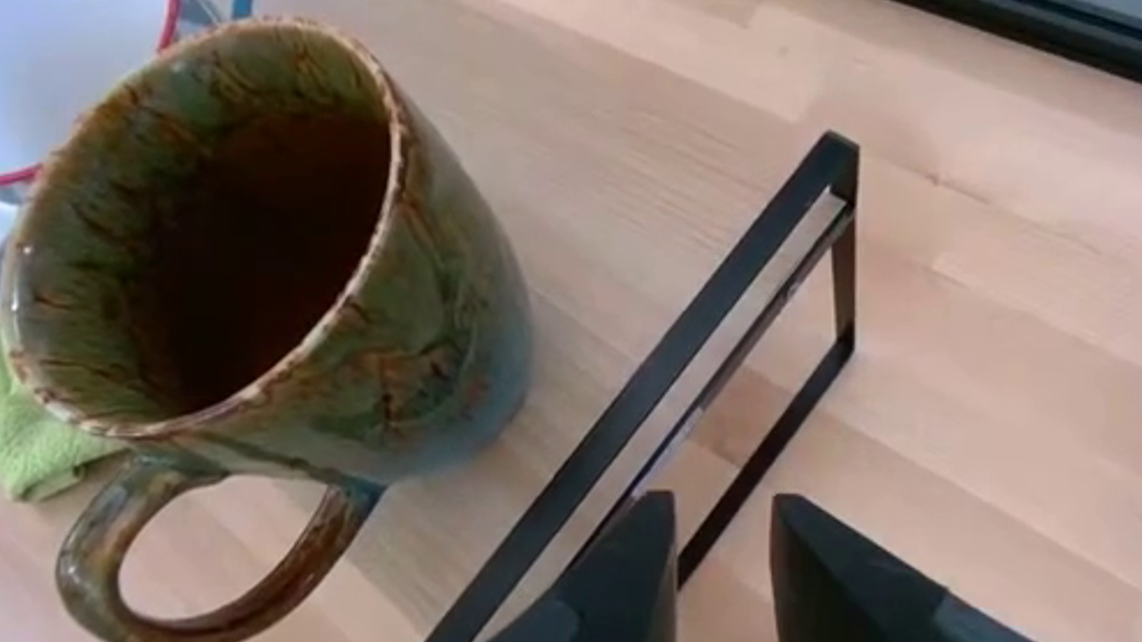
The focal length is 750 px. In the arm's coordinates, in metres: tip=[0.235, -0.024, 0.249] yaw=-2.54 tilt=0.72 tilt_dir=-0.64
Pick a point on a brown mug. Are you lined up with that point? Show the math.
Brown mug: pixel (249, 279)
Where the gripper would land, going straight down: (836, 602)
Error right in the picture ≈ -0.151 m
Error up in the picture ≈ 0.083 m
Picture right, in the arm's axes = (cos(yaw), sin(yaw)) = (cos(-2.54), sin(-2.54)) = (-0.824, -0.566)
Picture up, in the arm's axes = (-sin(yaw), cos(yaw)) = (0.566, -0.824)
Move = error right * picture right + error up * picture up = -0.151 * (-0.824, -0.566) + 0.083 * (0.566, -0.824) = (0.171, 0.017) m
Target = tip + move = (0.235, -0.024) + (0.171, 0.017) = (0.406, -0.007) m
Length of the move = sqrt(0.171^2 + 0.017^2) = 0.172 m
Lined up (within 0.02 m)? 0.172 >= 0.02, so no
